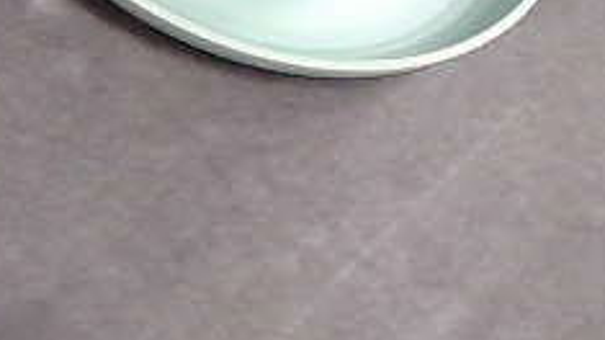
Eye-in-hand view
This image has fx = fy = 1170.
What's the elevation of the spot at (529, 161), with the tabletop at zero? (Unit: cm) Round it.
Its height is 0 centimeters.
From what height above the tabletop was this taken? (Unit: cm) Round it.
It's 29 centimeters up.
